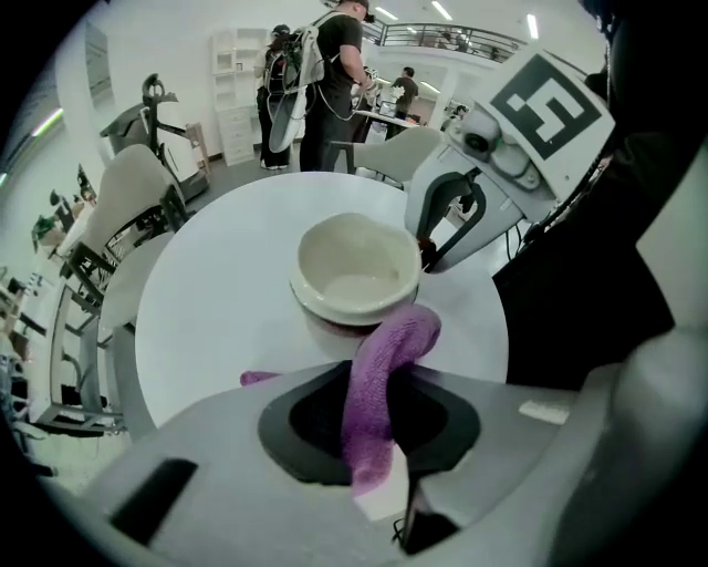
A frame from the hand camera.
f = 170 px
- Of the two, the purple cloth at (376, 377) and the spot at pixel (481, 207), which is closest to the camera?
(1) the purple cloth at (376, 377)
(2) the spot at pixel (481, 207)
- 1
- Do you think the spot at pixel (354, 160) or the spot at pixel (346, 218) is closer to the camera?
(1) the spot at pixel (346, 218)
(2) the spot at pixel (354, 160)
- 1
- From the camera's point of view, which is nearer: the spot at pixel (337, 147) or the spot at pixel (257, 343)?
(1) the spot at pixel (337, 147)
(2) the spot at pixel (257, 343)
- 2
